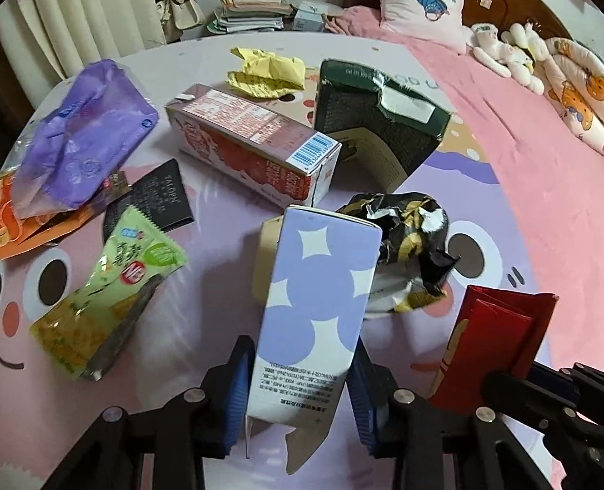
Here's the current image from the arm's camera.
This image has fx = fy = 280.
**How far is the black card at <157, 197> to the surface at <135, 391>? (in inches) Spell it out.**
five inches

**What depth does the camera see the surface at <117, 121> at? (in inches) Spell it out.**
eight inches

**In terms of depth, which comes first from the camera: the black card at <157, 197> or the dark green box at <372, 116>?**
the dark green box

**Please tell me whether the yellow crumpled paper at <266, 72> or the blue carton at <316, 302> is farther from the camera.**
the yellow crumpled paper

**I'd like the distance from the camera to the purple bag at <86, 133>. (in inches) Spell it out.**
seven inches

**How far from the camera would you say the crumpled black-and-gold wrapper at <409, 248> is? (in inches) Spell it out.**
six inches

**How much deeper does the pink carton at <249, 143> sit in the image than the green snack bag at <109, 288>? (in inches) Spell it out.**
one inch

